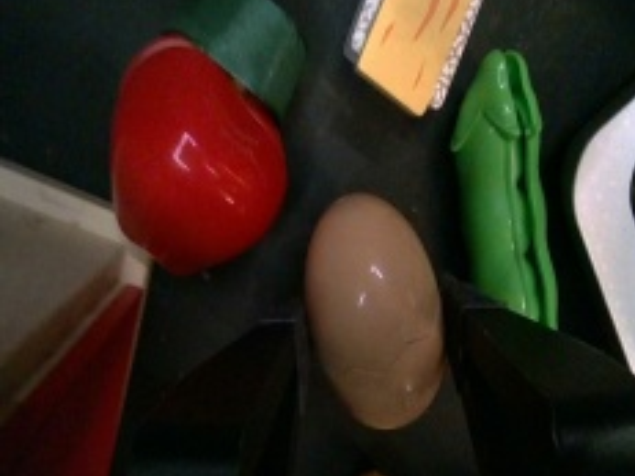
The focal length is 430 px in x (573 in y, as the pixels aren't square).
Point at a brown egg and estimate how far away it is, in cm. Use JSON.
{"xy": [372, 298], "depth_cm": 12.2}
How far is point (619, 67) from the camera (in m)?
0.191
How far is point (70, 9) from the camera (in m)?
0.158
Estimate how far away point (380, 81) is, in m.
0.145
